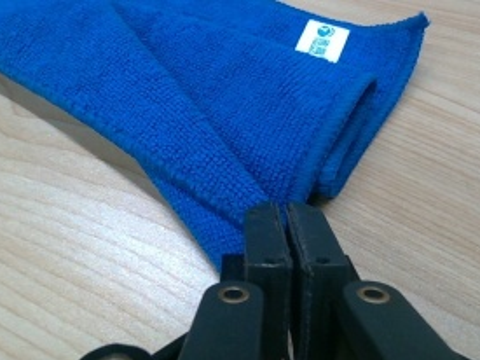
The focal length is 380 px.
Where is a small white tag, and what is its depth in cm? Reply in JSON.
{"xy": [323, 39], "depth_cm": 17.3}
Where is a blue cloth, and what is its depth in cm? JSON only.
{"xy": [246, 119], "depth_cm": 14.2}
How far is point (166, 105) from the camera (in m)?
0.14
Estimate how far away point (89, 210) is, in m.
0.14
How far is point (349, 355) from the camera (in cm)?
6.9
